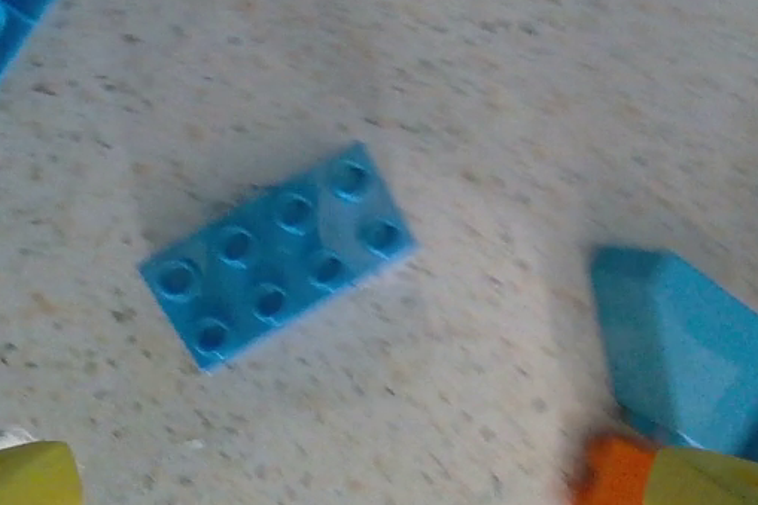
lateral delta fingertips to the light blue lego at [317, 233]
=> 1.1 centimeters left
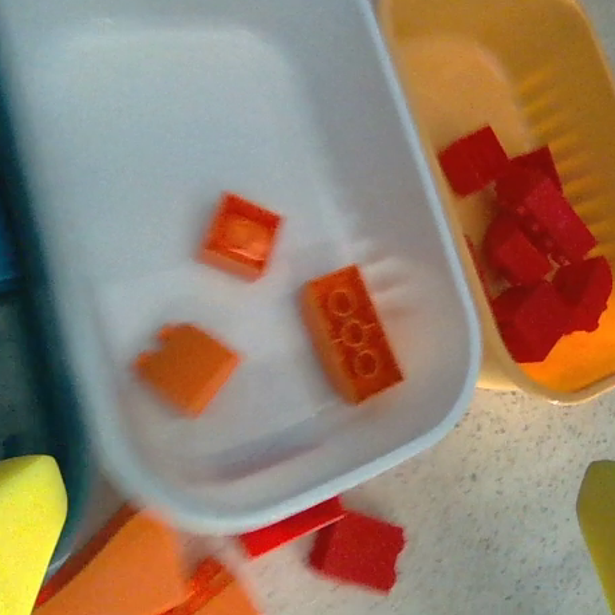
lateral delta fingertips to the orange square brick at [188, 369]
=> 5.4 centimeters left
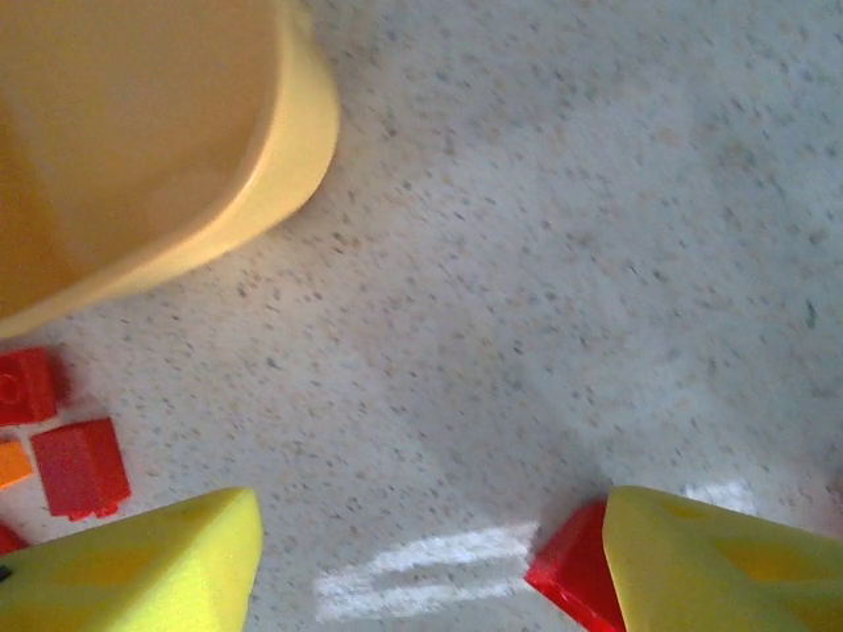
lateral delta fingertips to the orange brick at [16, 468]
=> 19.4 centimeters left
